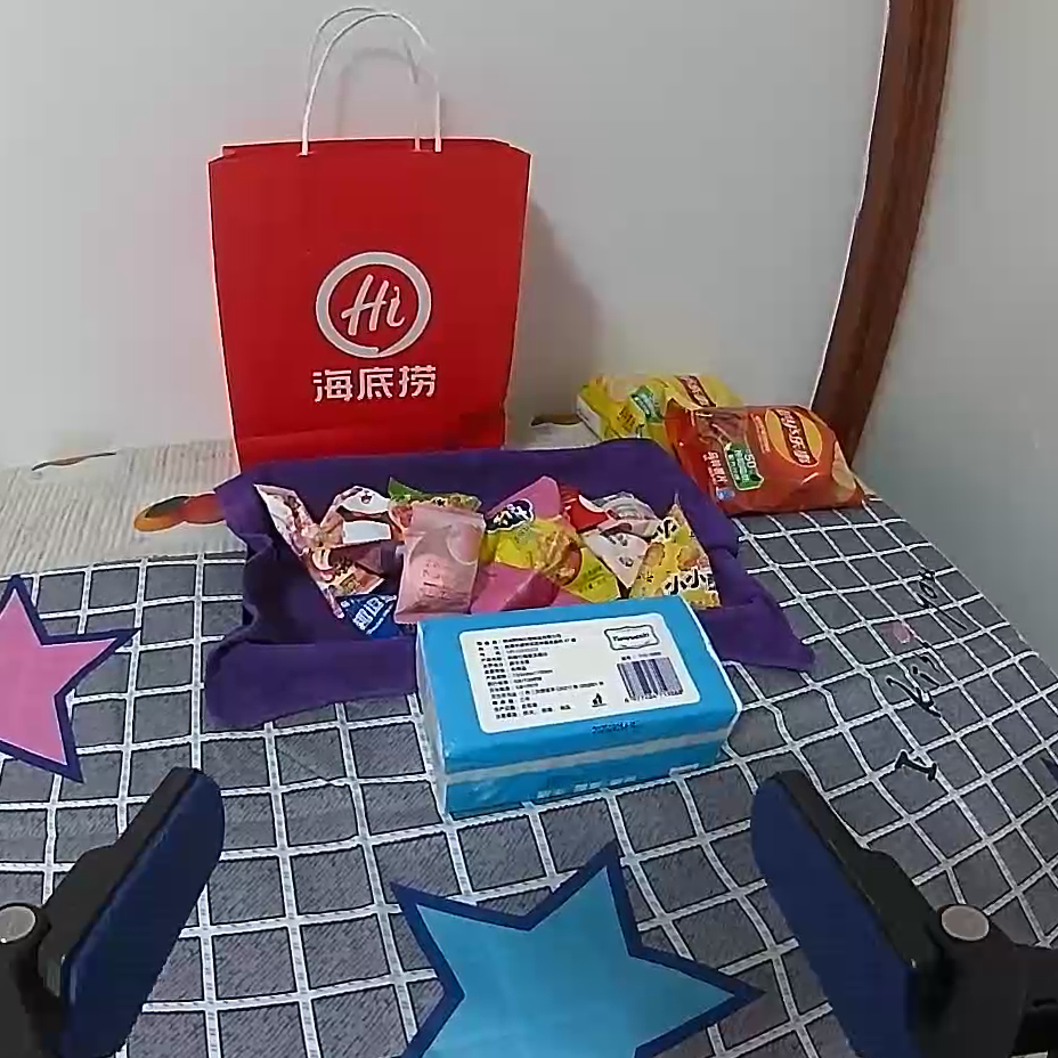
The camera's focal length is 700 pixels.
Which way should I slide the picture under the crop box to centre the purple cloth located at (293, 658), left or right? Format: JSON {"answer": "right"}
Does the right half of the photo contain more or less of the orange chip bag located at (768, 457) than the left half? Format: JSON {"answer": "more"}
